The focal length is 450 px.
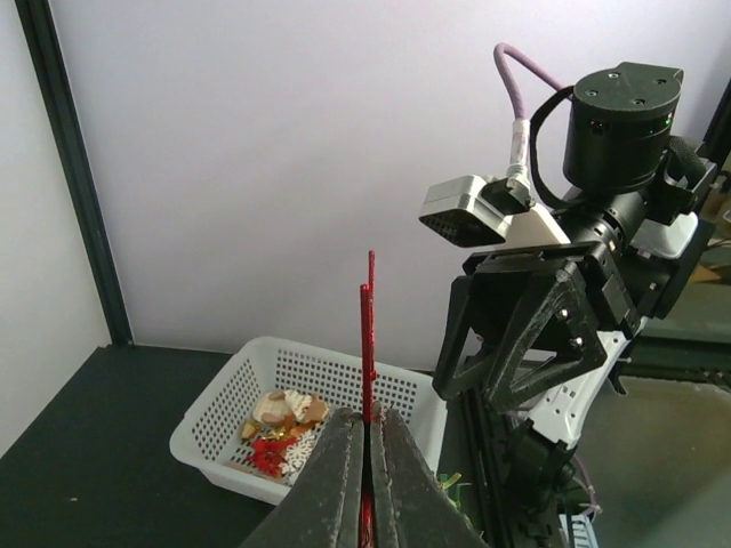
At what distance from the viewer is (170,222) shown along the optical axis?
2.679ft

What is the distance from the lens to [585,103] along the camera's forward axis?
259 millimetres

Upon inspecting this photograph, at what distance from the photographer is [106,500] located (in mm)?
623

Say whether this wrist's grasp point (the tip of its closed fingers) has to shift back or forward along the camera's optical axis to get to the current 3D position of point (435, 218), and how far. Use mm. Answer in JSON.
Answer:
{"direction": "forward", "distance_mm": 170}

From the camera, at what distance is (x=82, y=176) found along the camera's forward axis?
754mm

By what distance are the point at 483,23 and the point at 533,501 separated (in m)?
0.681

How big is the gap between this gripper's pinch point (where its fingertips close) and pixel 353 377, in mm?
678

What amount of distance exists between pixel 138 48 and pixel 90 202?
0.279 m

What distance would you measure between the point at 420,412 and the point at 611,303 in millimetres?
517

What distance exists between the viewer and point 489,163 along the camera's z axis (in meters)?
0.735

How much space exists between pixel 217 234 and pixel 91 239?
0.746 ft

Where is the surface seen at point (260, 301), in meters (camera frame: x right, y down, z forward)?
(-0.212, 0.050, 0.893)

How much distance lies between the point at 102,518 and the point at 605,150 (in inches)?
28.63

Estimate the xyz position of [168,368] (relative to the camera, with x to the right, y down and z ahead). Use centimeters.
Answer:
(-37.9, 17.4, 85.0)

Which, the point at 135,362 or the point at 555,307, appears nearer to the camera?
the point at 555,307

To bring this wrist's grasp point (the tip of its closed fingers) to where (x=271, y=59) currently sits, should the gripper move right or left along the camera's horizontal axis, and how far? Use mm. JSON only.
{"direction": "left", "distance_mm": 145}

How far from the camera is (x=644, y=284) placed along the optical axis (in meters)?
0.530

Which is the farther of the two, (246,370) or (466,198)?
(246,370)

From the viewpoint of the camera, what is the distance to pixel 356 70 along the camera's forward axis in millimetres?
674

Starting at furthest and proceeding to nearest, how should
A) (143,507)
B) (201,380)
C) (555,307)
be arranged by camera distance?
1. (201,380)
2. (143,507)
3. (555,307)

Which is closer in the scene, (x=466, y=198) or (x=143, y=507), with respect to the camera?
(x=466, y=198)

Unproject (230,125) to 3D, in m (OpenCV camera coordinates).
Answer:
(-0.222, -0.246, 0.723)

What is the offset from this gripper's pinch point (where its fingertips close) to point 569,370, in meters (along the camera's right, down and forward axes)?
(0.112, 0.019, 0.154)

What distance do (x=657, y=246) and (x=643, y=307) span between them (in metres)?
0.091

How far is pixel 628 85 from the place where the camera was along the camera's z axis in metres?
0.264

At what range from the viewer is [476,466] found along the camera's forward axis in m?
0.715

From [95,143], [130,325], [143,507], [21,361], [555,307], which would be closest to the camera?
[555,307]
